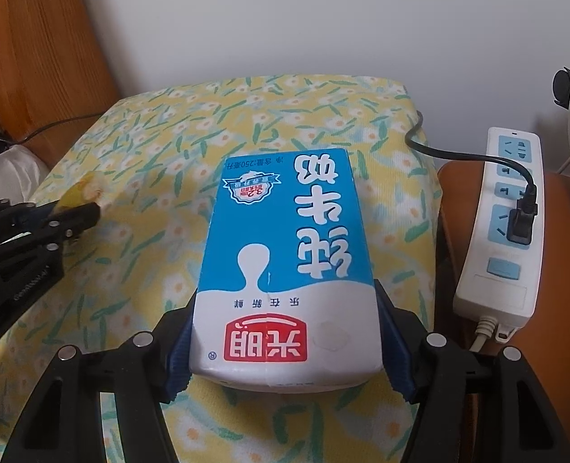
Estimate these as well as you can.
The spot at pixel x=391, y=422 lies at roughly 9.1 cm from the camera.
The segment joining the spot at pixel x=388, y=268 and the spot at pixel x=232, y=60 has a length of 31.1 cm.
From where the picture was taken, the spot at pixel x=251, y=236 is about 10.7 cm away.
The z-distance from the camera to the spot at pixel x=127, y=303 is 14.1 cm.
